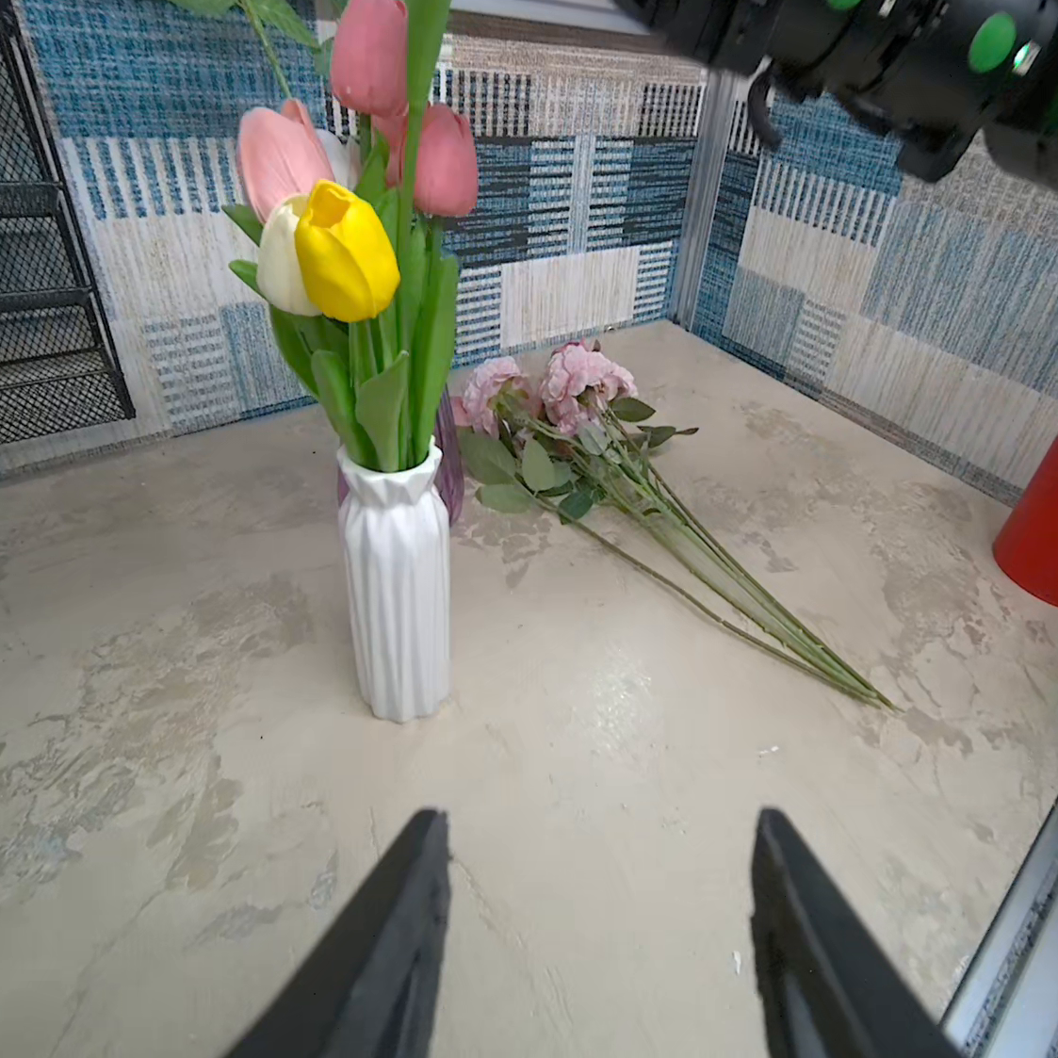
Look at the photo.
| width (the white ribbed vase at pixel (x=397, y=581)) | 55 mm |
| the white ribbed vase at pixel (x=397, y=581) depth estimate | 348 mm |
